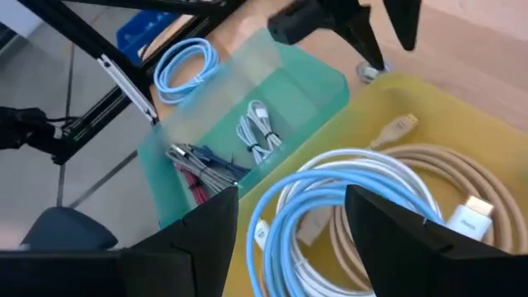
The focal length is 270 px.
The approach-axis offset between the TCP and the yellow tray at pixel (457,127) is 13 cm.
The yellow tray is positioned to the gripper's right.
